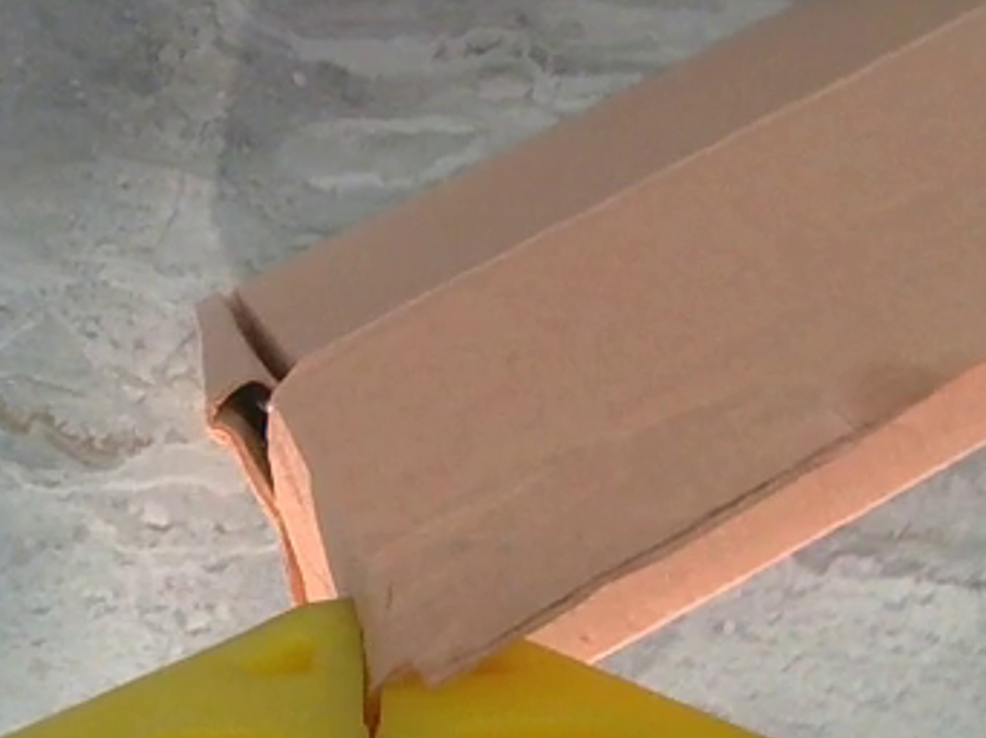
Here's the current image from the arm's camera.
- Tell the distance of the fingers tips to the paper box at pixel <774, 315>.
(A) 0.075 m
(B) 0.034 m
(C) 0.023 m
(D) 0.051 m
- (D) 0.051 m
